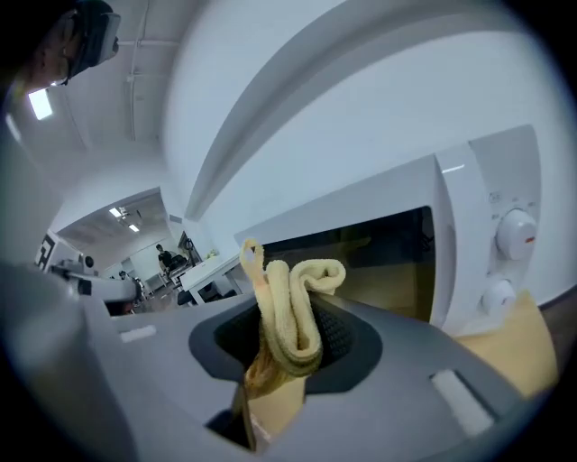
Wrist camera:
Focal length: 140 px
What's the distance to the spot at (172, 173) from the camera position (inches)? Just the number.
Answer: 56.9
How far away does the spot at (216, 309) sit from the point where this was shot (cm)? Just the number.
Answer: 6.2
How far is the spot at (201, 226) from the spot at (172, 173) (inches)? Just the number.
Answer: 34.4
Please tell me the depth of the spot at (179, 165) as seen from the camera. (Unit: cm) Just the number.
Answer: 113.2
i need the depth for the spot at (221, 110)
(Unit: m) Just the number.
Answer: 0.504
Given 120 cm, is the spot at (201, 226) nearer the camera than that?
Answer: nope
